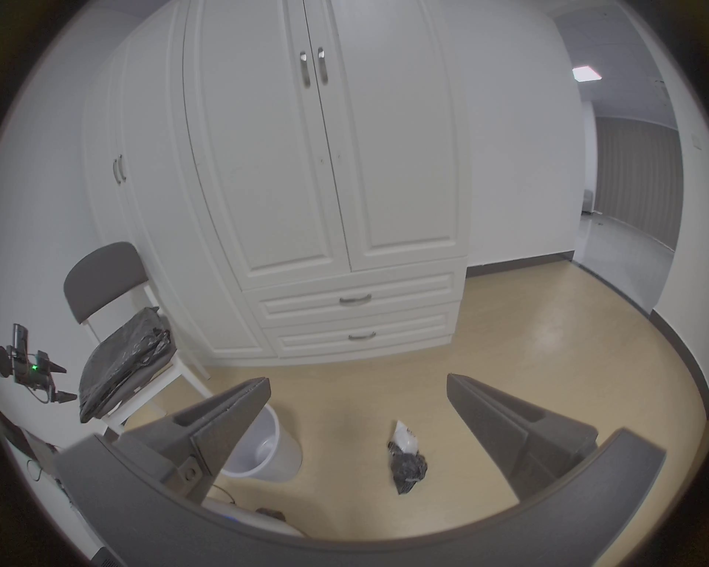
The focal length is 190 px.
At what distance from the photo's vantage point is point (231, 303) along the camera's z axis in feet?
2.14

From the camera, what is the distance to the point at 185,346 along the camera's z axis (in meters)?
0.72

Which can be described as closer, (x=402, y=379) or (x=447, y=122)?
(x=447, y=122)

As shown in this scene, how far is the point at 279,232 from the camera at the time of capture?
531 millimetres

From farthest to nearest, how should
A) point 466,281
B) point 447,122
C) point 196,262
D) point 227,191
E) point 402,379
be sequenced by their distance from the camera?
point 466,281, point 402,379, point 196,262, point 227,191, point 447,122

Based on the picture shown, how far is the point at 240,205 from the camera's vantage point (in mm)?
480

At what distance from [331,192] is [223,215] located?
0.33 m

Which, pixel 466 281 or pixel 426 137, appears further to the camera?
pixel 466 281

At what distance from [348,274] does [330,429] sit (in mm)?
554

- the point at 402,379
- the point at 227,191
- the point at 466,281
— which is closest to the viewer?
the point at 227,191

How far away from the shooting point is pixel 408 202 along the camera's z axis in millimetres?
502

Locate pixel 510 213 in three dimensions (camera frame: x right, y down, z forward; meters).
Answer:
(1.077, -0.488, 1.039)

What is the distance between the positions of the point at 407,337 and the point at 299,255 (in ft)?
1.77

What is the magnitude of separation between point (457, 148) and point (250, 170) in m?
0.58

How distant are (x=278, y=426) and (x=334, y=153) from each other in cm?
71.3

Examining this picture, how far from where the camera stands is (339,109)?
0.37m

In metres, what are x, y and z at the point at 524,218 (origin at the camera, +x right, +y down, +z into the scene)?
(1.240, -0.482, 1.052)

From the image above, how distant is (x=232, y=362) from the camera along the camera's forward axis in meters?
0.85

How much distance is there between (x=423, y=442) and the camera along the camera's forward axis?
1.620ft

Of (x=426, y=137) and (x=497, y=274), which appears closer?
(x=426, y=137)

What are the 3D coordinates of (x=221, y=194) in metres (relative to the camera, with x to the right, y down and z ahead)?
(-0.390, -0.266, 0.457)

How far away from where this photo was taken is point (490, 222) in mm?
1074

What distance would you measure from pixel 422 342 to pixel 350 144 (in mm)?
783
